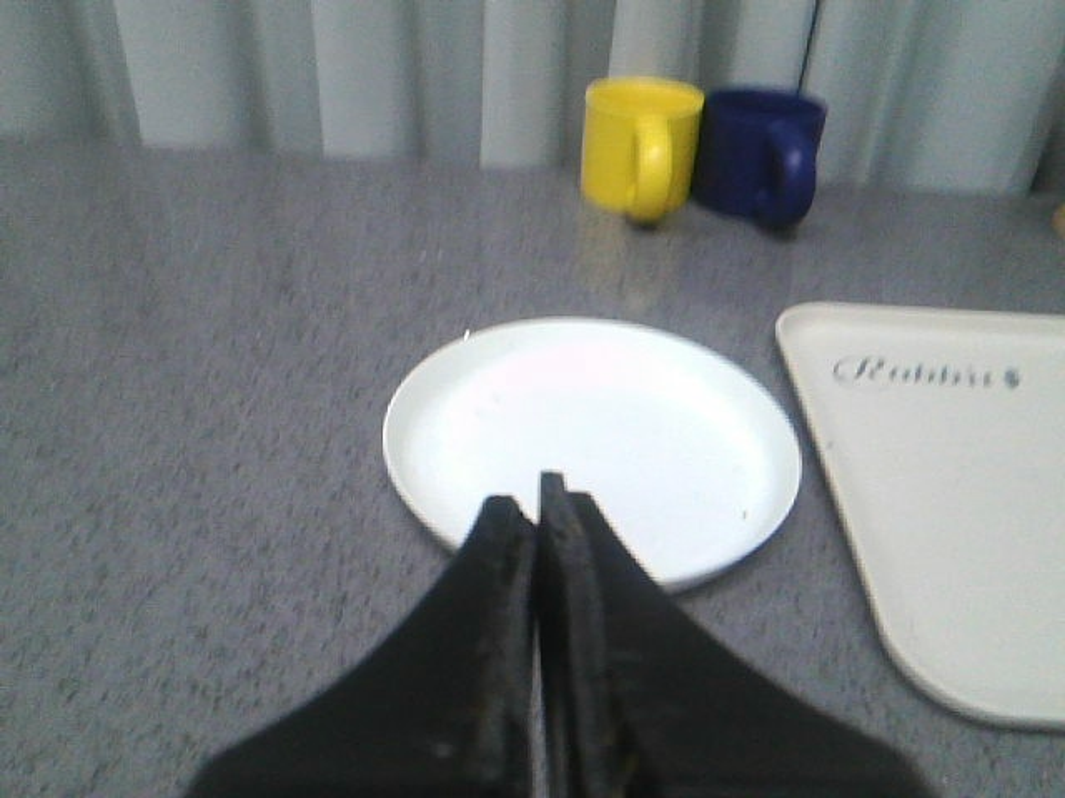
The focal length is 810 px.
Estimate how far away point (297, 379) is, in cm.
43.1
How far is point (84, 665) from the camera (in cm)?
28.8
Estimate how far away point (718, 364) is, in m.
0.418
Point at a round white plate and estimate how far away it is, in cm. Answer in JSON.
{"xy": [653, 424], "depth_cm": 40.5}
